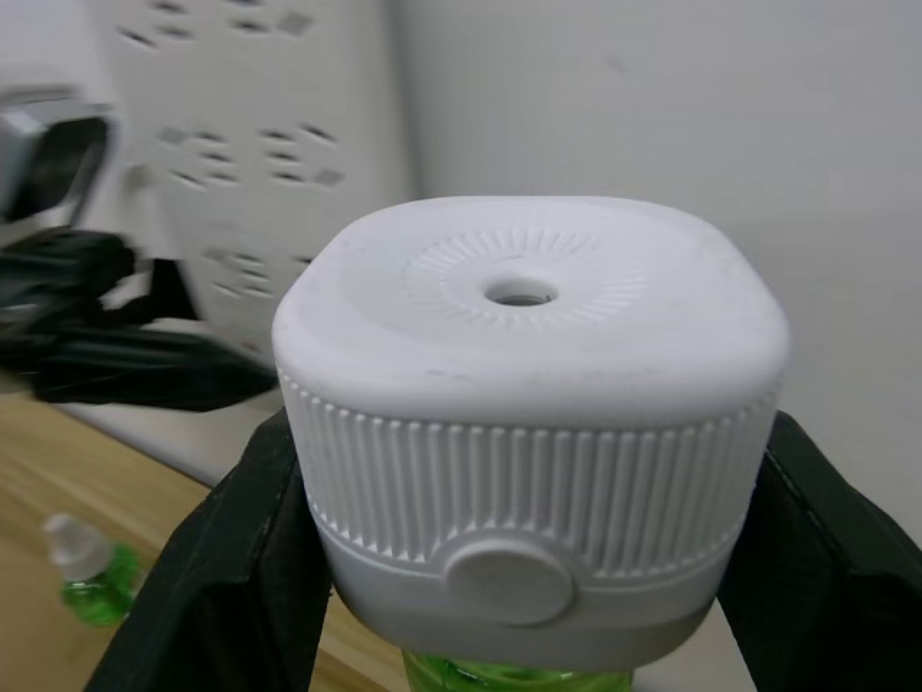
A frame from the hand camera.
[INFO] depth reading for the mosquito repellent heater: 5.4 cm
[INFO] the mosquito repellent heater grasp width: 5.2 cm
